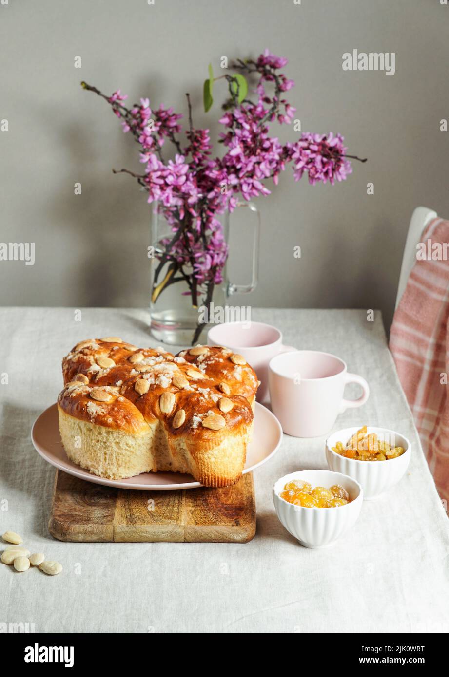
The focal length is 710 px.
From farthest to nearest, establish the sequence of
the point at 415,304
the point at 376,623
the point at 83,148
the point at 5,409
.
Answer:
the point at 83,148 → the point at 415,304 → the point at 5,409 → the point at 376,623

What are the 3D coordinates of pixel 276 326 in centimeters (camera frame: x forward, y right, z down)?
(151, 11, -3)

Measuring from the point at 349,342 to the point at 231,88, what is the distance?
57cm

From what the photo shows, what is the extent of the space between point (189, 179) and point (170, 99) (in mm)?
384

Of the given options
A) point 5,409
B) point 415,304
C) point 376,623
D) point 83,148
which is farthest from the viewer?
point 83,148

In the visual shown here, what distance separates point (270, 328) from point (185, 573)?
1.76 ft

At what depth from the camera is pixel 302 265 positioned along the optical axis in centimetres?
170

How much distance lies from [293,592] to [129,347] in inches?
17.0

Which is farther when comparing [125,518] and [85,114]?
[85,114]

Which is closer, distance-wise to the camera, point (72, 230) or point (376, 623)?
point (376, 623)

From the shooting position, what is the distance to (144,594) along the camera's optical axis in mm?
734

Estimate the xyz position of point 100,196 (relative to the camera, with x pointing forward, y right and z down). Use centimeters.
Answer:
(163, -28, -33)

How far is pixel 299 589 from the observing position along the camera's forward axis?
2.44ft

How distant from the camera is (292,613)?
71 cm

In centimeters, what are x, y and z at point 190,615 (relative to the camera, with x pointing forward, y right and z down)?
(71, -3, 28)

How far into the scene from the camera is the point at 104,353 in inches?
39.1

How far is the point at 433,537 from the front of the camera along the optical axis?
83 cm

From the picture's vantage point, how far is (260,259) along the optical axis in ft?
5.58

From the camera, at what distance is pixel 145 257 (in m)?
1.68

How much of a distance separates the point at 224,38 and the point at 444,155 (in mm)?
560

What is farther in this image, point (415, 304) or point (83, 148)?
point (83, 148)

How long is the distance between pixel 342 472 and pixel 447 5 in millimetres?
1128
